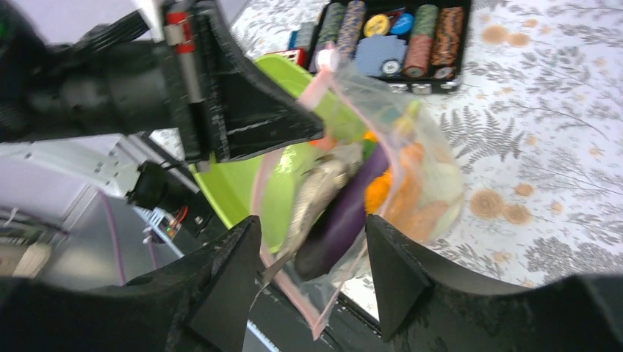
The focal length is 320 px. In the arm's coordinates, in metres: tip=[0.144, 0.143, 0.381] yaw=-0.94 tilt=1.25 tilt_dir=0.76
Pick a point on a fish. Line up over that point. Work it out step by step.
Fish: at (316, 194)
Going straight down, the gripper lands at: (407, 272)
Offset right in the image: about -0.041 m
Offset up in the image: about 0.050 m
Image right, in the arm's axes = (cos(yaw), sin(yaw)) = (cos(-0.94), sin(-0.94)) = (0.590, -0.808)
Image up, in the arm's axes = (-sin(yaw), cos(yaw)) = (0.808, 0.590)
Move = offset right * image right + offset up * image up = -0.041 * (0.590, -0.808) + 0.050 * (0.808, 0.590) = (0.016, 0.063) m
New position = tip + move = (0.144, 0.143) + (0.016, 0.063) = (0.160, 0.206) m
Distance to move = sqrt(0.016^2 + 0.063^2) = 0.065 m
Lined up before moving (within 0.02 m)? 0.065 >= 0.02, so no
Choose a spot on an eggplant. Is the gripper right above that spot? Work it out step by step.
Eggplant: at (345, 213)
Going straight down, the gripper lands at: (407, 272)
Offset right in the image: about -0.022 m
Offset up in the image: about 0.037 m
Image right, in the arm's axes = (cos(yaw), sin(yaw)) = (cos(-0.94), sin(-0.94)) = (0.590, -0.808)
Image up, in the arm's axes = (-sin(yaw), cos(yaw)) = (0.808, 0.590)
Move = offset right * image right + offset up * image up = -0.022 * (0.590, -0.808) + 0.037 * (0.808, 0.590) = (0.017, 0.040) m
New position = tip + move = (0.144, 0.143) + (0.017, 0.040) = (0.161, 0.183) m
Distance to move = sqrt(0.017^2 + 0.040^2) = 0.043 m
Lined up (within 0.02 m)? 0.043 >= 0.02, so no
